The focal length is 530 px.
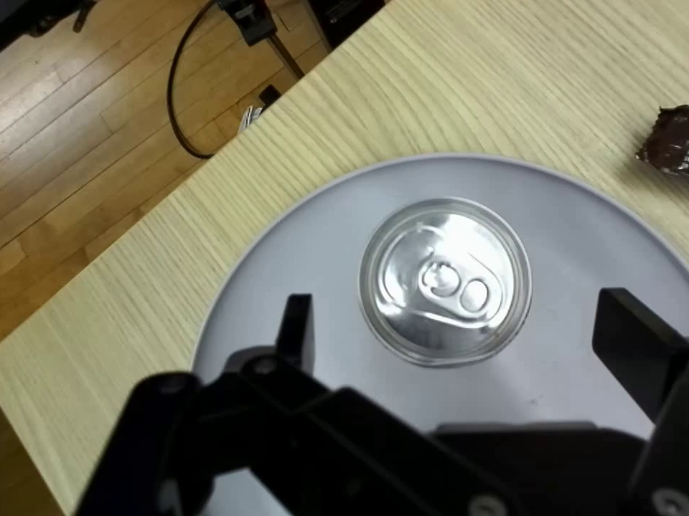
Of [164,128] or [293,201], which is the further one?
[164,128]

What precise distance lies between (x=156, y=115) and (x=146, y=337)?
1.101m

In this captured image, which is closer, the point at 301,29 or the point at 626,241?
the point at 626,241

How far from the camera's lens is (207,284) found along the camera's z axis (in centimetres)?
29.5

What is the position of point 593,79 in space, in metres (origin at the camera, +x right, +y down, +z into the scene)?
(0.128, -0.092, 0.267)

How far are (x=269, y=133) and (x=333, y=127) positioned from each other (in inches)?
1.44

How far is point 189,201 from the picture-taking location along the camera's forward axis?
302 millimetres

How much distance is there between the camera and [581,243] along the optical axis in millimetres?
252

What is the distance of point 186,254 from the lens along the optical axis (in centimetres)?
29.9

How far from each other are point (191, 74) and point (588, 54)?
1.153 meters

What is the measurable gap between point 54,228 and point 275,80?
647 millimetres

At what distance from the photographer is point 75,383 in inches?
11.97

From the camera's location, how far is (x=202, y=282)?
11.63 inches

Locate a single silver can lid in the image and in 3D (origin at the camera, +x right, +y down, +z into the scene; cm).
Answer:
(445,282), at (5.1, 1.3, 26.7)

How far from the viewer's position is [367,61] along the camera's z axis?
0.291m

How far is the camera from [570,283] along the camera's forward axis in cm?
25.5

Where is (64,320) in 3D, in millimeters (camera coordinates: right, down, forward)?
(-163, 36, 309)

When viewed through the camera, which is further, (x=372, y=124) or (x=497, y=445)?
(x=372, y=124)
